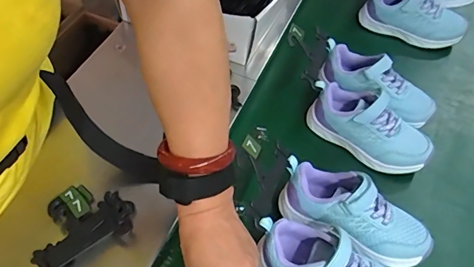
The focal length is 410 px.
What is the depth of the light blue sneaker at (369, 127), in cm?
53.6
